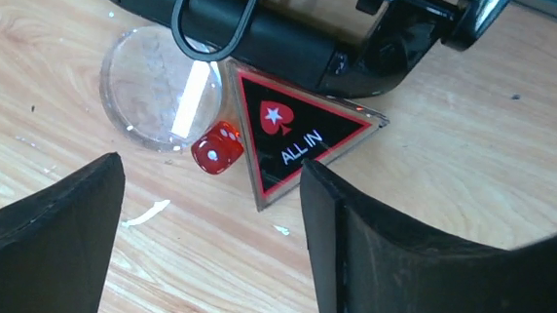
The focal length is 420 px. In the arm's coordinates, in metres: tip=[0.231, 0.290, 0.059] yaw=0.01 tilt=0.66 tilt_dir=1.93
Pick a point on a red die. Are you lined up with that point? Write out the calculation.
Red die: at (217, 149)
Spot straight below the gripper: (237, 132)
Offset right in the image ≈ -0.008 m
Offset up in the image ≈ -0.008 m
Image right, in the arm's axes = (cos(yaw), sin(yaw)) = (cos(0.01), sin(0.01)) = (1.000, 0.010)
Image up, in the arm's axes = (-sin(yaw), cos(yaw)) = (-0.010, 1.000)
Move = offset right × image right + offset up × image up = -0.008 × (1.000, 0.010) + (-0.008) × (-0.010, 1.000) = (-0.008, -0.008) m
Goal = tip + move = (0.231, 0.290) + (-0.008, -0.008) = (0.223, 0.282) m
Length of the move = √((-0.008)² + (-0.008)²) = 0.011 m
Lined up (within 0.02 m)? 0.011 < 0.02, so yes
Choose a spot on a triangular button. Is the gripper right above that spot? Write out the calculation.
Triangular button: at (301, 126)
Spot straight below the gripper: (237, 132)
Offset right in the image ≈ 0.029 m
Offset up in the image ≈ 0.007 m
Image right, in the arm's axes = (cos(yaw), sin(yaw)) = (cos(0.01), sin(0.01)) = (1.000, 0.010)
Image up, in the arm's axes = (-sin(yaw), cos(yaw)) = (-0.010, 1.000)
Move = offset right × image right + offset up × image up = 0.029 × (1.000, 0.010) + 0.007 × (-0.010, 1.000) = (0.029, 0.007) m
Goal = tip + move = (0.231, 0.290) + (0.029, 0.007) = (0.260, 0.297) m
Length of the move = √(0.029² + 0.007²) = 0.030 m
Lined up (within 0.02 m)? 0.030 ≥ 0.02, so no
